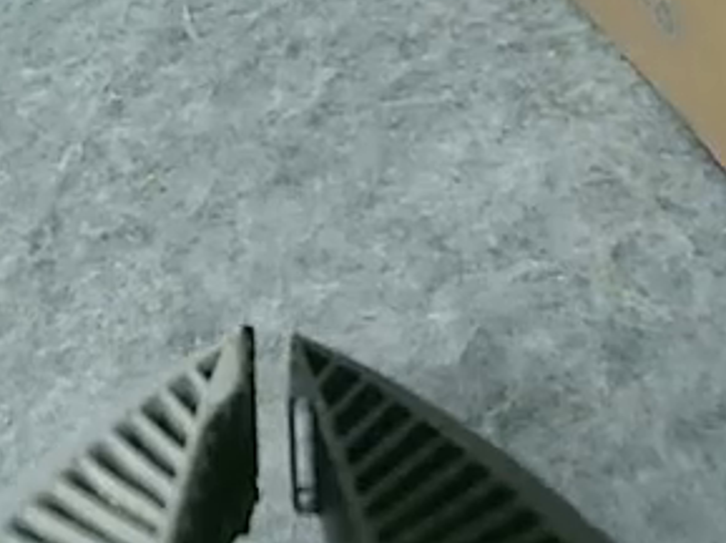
Operator: For this image, determine the depth of the surface at 260,242. Report lengths in m. Roughly is fine. Number only.
Robot: 0.25
Operator: The surface at 151,79 or the surface at 66,405, which one's closer?
Robot: surface at 66,405
Operator: Estimate the distance between the camera and the surface at 644,365. Report lengths in m. Roughly is fine. Number only.
Robot: 0.21
